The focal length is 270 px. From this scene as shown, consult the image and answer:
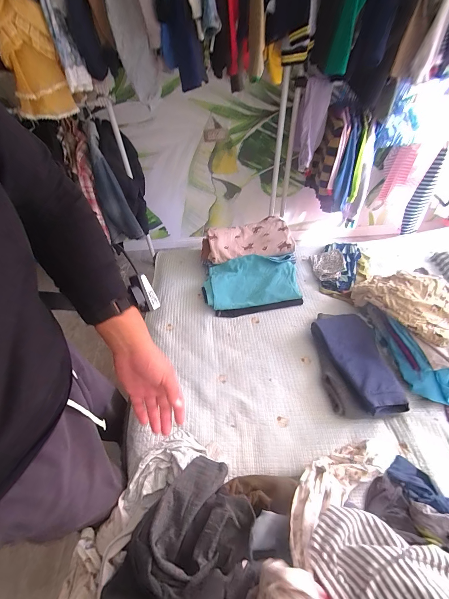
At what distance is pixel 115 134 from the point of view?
1.561 metres

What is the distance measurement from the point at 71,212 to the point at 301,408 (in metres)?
0.807

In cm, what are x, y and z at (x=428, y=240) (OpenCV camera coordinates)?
(104.7, -30.1, 138.9)

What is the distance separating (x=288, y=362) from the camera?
3.213 ft

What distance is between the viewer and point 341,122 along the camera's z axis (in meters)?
1.403

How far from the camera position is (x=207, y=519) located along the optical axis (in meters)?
0.558

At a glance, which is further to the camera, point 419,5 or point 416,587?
point 419,5

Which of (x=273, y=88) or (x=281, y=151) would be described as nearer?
(x=273, y=88)

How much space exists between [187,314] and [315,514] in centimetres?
77.0

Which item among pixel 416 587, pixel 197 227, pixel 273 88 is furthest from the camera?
pixel 197 227

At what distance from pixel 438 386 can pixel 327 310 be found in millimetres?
432

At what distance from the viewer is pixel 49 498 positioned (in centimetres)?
48.0

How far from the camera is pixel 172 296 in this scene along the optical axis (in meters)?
1.211

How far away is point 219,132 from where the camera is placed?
1.818 metres

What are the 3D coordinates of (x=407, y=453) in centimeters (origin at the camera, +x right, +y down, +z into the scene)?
(51.3, 43.1, 76.0)

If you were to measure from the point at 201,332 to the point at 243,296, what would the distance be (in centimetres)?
24.3

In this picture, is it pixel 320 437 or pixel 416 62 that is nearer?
pixel 320 437

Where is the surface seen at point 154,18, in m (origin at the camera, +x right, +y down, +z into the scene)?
(-0.260, -1.041, 1.006)

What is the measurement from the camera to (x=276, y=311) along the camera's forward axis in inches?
44.62

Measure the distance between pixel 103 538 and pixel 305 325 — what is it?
888 millimetres

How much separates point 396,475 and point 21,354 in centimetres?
87.9

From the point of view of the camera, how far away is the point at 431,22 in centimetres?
98.2

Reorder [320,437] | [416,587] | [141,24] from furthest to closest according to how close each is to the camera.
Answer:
[141,24], [320,437], [416,587]
